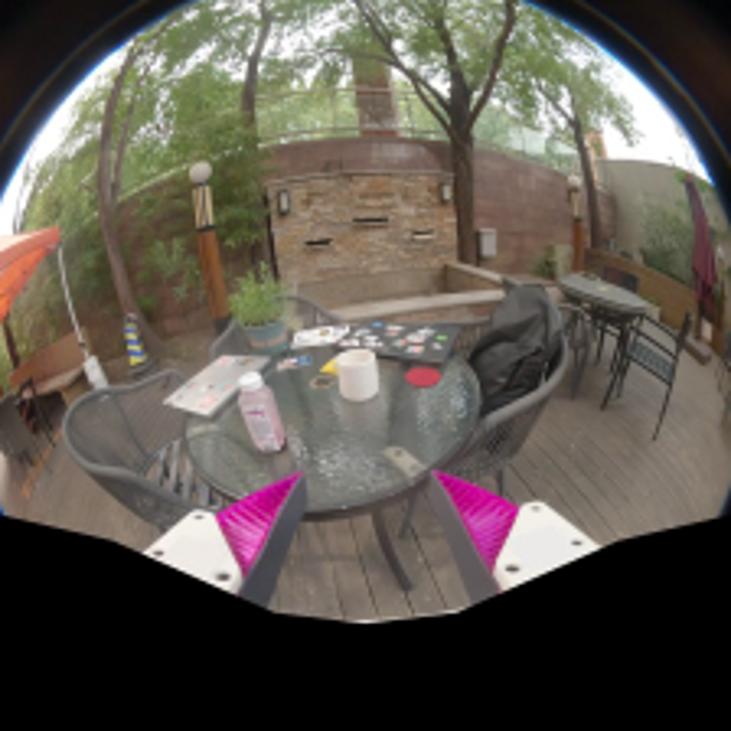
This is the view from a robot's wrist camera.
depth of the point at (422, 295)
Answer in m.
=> About 3.864 m.
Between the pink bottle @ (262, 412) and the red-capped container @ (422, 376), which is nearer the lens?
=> The pink bottle.
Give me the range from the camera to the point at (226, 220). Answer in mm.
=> About 2371 mm.
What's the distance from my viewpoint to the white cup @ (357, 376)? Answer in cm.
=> About 64.9 cm.
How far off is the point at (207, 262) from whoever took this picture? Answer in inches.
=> About 85.3 in.
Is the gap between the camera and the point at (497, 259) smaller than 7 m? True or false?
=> True.
